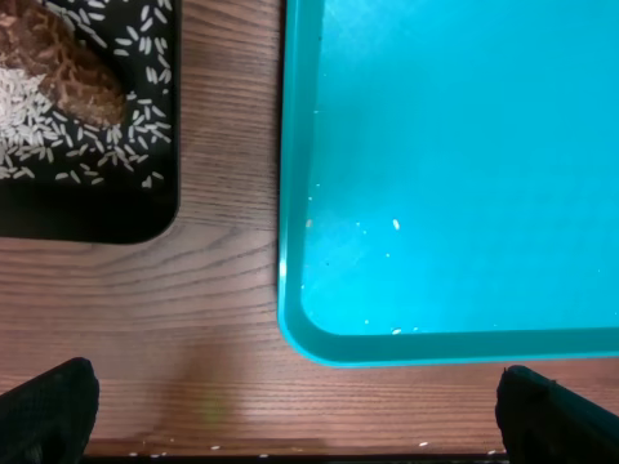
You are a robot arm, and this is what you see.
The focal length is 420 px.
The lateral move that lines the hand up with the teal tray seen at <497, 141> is 4 inches to the right.
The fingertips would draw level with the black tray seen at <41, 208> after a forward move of 4 inches.
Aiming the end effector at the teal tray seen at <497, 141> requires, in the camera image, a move up.
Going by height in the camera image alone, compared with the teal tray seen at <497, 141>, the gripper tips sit lower.
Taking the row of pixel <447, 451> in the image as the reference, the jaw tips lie above it.
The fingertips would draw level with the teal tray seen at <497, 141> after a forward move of 6 inches.
